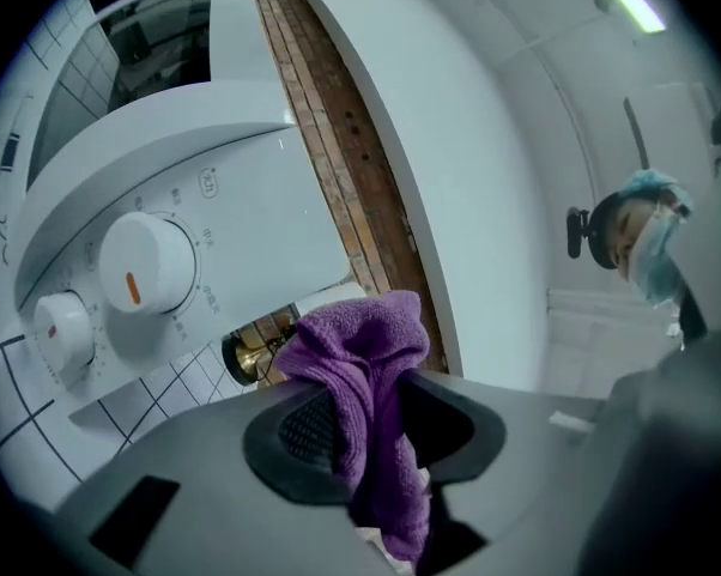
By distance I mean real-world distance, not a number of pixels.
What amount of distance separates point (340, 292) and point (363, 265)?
19.2 cm

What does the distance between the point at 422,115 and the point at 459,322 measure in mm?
817

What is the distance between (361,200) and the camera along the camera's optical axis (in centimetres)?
59.2

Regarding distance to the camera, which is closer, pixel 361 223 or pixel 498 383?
pixel 361 223

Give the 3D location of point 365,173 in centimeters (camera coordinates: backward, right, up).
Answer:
(-58.5, 1.7, 41.7)

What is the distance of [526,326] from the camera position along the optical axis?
98.8 centimetres

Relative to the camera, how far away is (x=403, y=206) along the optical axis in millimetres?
657

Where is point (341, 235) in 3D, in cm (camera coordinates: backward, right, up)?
(-58.1, -6.2, 17.4)

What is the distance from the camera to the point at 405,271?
693 millimetres

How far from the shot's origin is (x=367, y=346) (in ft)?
0.33

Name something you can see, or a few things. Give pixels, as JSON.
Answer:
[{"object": "dials", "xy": [147, 270]}]

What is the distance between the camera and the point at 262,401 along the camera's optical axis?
0.213ft

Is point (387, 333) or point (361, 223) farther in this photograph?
point (361, 223)

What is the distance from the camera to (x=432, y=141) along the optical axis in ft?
1.71

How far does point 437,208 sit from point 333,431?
2.118 feet

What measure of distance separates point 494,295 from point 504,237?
313mm

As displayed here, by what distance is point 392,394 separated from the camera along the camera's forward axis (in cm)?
9.5

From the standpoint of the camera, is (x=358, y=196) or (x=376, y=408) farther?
(x=358, y=196)
